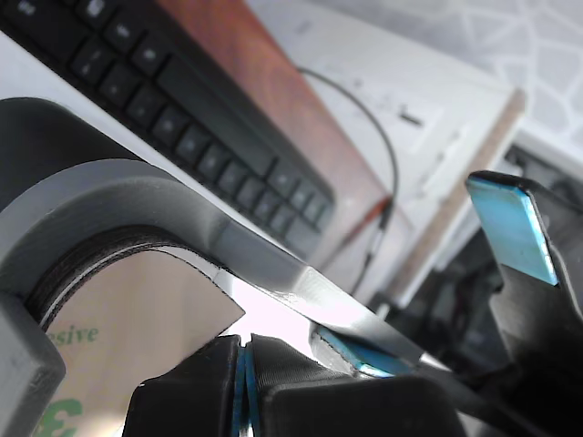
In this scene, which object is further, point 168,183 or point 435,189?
point 435,189

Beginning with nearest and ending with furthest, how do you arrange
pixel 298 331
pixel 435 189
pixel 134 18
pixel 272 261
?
1. pixel 272 261
2. pixel 298 331
3. pixel 134 18
4. pixel 435 189

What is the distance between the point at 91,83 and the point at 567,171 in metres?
1.874

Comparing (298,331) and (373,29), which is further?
(373,29)

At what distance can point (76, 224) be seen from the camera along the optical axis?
99 millimetres

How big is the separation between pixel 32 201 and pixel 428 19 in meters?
2.042

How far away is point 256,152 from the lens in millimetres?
629

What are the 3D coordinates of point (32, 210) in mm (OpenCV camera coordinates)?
(-44, -4, 94)

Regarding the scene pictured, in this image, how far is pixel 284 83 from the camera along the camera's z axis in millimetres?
625

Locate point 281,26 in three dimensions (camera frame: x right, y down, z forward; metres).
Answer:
(-0.058, -0.608, 1.765)

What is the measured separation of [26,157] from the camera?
0.109 m

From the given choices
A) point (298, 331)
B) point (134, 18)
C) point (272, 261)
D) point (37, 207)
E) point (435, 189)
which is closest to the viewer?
point (37, 207)

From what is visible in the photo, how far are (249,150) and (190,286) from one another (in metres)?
0.509

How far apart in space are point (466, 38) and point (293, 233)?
1479 mm

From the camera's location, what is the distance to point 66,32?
39.4 cm

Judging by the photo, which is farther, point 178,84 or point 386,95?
point 386,95

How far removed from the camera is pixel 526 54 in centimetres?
198.6

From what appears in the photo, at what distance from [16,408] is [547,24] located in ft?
7.508

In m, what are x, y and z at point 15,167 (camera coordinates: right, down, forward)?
(-0.054, -0.012, 0.106)

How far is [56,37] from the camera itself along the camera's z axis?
389 millimetres

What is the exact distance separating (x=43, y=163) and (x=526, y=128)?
1.988m

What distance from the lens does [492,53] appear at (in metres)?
1.953

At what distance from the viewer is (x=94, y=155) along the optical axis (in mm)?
114
